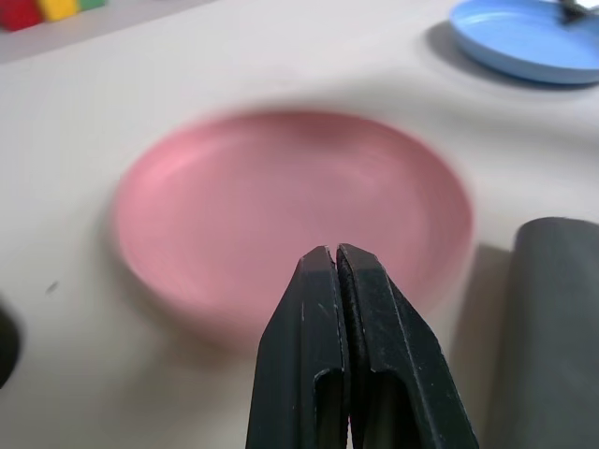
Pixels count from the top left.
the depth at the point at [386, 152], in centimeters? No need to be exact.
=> approximately 25 centimeters
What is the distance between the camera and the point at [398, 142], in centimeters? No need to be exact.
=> approximately 25 centimeters
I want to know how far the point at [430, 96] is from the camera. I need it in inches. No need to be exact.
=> approximately 13 inches
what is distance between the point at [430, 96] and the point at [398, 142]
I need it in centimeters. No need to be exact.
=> approximately 10 centimeters
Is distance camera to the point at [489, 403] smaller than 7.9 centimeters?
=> no
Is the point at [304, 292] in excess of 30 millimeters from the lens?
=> yes
